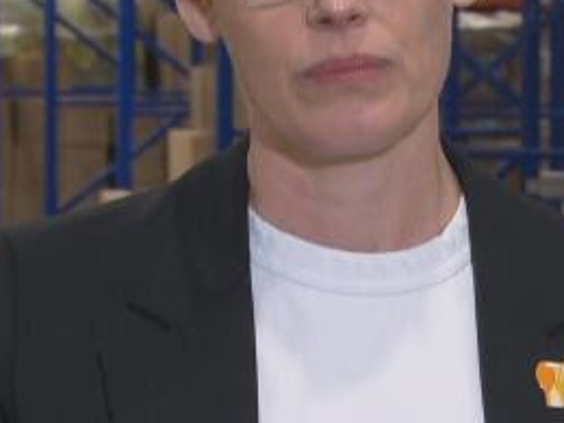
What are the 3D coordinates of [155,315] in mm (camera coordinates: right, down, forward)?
(-94, 77, 1914)

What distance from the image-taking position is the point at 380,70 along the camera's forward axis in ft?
6.07

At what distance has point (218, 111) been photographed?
8984 millimetres

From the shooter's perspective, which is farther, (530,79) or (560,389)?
(530,79)

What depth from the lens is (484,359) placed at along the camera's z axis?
1.90 meters

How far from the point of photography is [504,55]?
11.6m

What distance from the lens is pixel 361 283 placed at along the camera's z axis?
6.28 ft

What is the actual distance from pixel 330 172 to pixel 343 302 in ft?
0.32

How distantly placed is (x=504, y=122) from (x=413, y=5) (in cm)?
1050

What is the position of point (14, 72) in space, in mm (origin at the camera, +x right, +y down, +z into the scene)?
(-1400, -728, 13508)

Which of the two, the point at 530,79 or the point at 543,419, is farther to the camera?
the point at 530,79

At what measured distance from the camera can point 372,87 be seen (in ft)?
6.07

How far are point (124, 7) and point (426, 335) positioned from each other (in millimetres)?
8463

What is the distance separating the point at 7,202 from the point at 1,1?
162 cm

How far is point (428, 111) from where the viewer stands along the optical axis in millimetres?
1919

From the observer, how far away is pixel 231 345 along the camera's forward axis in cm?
189

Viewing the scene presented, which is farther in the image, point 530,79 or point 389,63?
point 530,79

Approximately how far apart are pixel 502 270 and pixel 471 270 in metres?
0.03

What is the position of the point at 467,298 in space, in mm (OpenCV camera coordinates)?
(141, 66, 1953)

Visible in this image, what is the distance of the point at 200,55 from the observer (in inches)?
555

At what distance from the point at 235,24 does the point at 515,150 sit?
7.24 m
